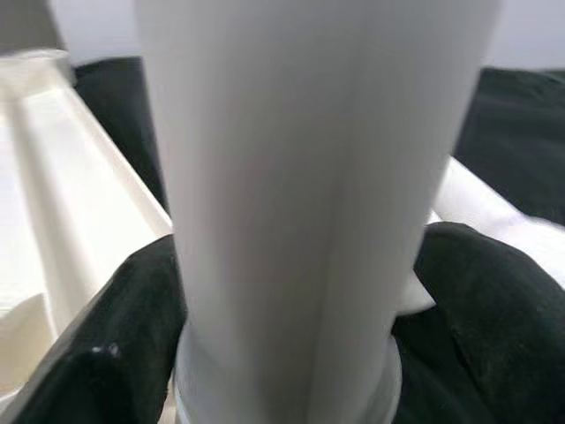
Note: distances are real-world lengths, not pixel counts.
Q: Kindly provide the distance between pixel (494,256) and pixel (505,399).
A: 1.0 inches.
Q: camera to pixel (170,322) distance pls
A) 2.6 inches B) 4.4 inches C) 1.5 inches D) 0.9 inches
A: A
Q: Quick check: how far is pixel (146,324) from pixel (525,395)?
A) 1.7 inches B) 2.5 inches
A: B
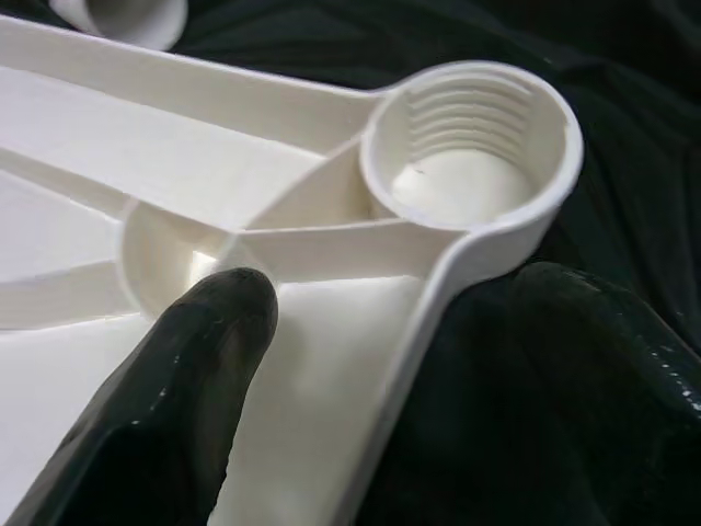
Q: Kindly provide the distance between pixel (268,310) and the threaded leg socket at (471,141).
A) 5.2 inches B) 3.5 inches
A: B
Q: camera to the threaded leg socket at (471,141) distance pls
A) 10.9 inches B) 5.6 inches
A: B
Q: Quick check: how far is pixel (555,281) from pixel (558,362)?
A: 0.6 inches.
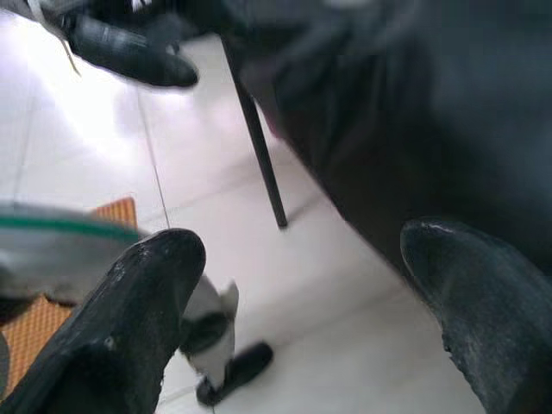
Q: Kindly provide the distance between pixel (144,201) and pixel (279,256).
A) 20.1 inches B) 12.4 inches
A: A
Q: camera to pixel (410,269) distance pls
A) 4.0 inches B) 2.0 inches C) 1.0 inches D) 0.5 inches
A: A
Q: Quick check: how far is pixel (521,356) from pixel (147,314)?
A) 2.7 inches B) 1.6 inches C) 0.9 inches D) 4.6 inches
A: A
